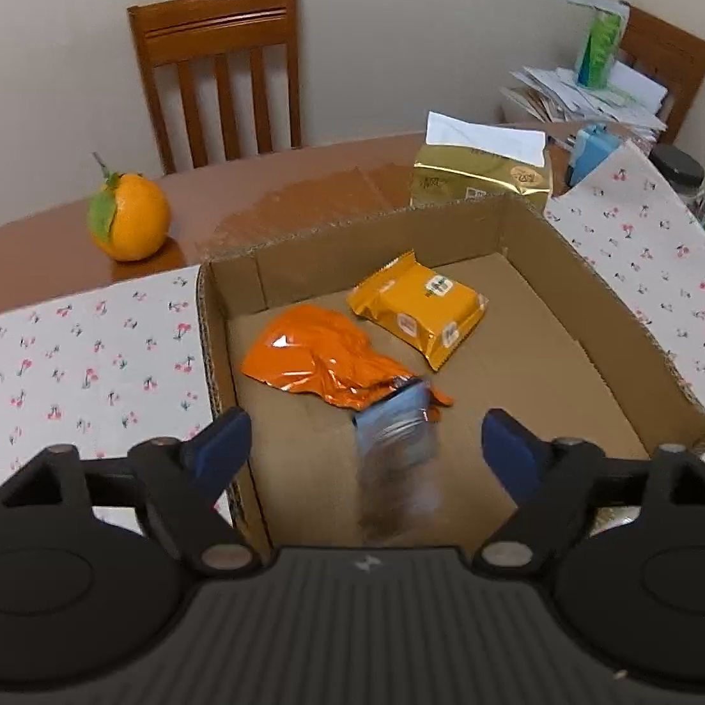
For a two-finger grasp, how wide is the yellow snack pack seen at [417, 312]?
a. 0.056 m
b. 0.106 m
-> a
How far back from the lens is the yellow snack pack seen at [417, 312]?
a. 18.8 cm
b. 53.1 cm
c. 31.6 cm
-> c
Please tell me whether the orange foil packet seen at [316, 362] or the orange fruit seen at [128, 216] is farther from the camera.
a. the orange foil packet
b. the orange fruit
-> b
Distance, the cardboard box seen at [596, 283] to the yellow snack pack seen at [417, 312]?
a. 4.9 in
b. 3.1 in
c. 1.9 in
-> a
